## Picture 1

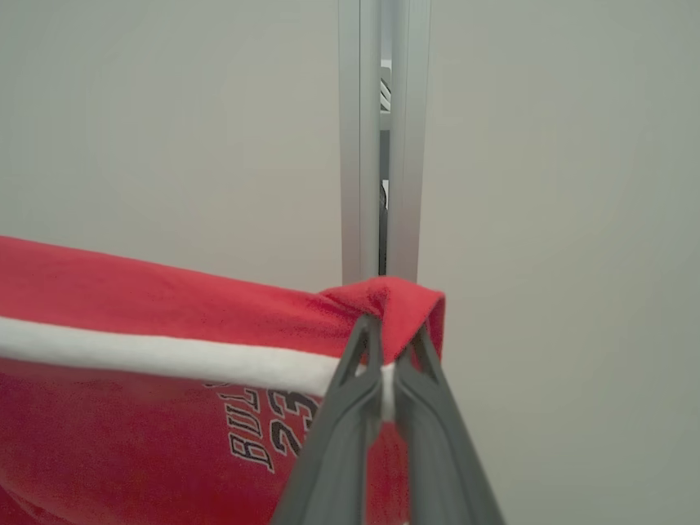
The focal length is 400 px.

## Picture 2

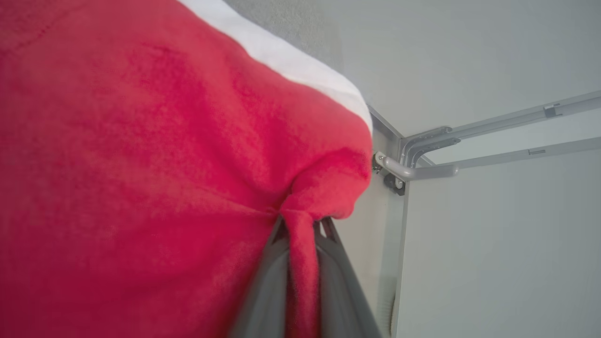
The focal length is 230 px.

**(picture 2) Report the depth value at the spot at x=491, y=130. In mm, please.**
673 mm

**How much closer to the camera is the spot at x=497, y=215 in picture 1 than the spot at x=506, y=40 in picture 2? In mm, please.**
99 mm

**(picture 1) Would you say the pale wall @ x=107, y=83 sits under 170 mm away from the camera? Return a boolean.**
false

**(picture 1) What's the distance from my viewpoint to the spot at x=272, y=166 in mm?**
398 mm

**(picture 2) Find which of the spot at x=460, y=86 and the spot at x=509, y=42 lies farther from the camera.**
the spot at x=460, y=86

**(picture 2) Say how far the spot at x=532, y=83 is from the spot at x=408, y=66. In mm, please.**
296 mm

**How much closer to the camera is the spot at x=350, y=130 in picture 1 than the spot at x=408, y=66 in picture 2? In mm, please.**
214 mm

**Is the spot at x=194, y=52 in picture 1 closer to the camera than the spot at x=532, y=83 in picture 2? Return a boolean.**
true

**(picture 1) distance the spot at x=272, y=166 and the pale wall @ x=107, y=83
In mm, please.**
188 mm

